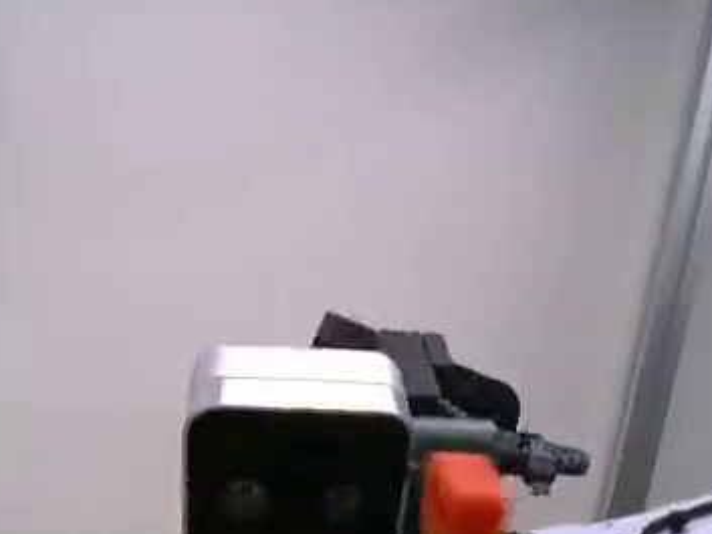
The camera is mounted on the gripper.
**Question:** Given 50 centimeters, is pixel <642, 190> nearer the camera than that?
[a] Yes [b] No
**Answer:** b

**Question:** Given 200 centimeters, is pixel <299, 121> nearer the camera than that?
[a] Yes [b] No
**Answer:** a

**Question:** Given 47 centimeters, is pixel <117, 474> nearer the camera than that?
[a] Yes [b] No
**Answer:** b

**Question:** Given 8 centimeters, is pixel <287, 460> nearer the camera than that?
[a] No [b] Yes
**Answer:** a

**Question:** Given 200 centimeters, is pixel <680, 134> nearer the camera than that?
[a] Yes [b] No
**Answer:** a

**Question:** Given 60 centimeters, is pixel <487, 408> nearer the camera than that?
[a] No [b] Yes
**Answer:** b

